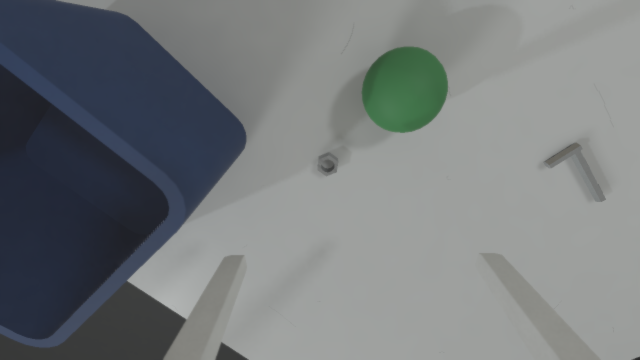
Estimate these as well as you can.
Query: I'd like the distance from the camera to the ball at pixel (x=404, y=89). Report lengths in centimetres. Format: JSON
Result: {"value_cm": 12.6}
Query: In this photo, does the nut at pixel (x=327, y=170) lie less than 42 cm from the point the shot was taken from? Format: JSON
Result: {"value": true}
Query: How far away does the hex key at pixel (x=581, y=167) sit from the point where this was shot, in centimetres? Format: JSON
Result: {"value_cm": 18.0}
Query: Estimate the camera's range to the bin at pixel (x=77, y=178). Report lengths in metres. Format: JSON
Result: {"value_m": 0.191}
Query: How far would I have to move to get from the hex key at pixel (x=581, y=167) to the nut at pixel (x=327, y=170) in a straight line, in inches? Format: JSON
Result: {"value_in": 6.4}
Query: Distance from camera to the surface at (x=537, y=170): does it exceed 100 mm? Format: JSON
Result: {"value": true}
